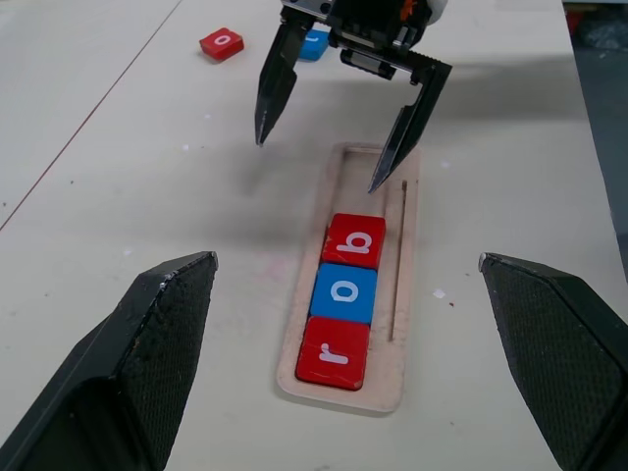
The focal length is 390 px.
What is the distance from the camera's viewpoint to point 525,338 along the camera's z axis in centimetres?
8.2

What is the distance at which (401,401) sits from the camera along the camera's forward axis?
0.170 metres

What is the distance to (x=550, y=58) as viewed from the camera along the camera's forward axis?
299 millimetres

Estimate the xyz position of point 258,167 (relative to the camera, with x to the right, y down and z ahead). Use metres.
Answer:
(-0.037, -0.047, 0.254)

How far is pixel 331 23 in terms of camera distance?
0.646 feet

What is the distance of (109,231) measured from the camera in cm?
23.0

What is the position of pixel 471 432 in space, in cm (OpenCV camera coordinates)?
(6.7, 8.2, 16.1)

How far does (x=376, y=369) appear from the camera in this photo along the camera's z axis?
0.178 m

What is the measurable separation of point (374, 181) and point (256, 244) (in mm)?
75

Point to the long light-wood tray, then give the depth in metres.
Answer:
[391, 294], 0.198 metres

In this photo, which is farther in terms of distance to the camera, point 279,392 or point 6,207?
point 6,207

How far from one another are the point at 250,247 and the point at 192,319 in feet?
0.441

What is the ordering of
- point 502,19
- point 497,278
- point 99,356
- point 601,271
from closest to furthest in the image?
point 99,356
point 497,278
point 601,271
point 502,19

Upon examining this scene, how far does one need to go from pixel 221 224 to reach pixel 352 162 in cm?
9.3

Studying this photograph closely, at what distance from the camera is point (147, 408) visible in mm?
64

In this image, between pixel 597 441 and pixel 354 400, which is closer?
pixel 597 441

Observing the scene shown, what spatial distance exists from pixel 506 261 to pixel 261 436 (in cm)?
12.8

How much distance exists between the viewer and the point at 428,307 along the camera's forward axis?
0.194 meters
